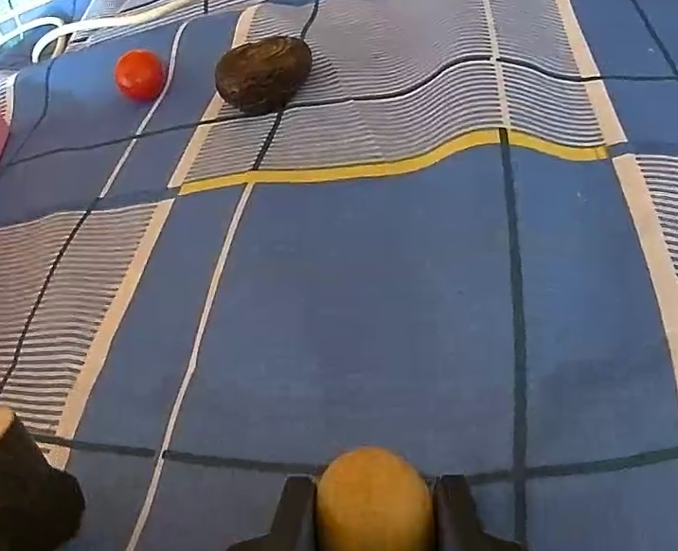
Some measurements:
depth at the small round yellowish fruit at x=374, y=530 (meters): 0.10
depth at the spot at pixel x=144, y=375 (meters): 0.17
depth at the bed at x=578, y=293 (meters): 0.14
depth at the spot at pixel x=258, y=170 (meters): 0.21
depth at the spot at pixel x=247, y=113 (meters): 0.24
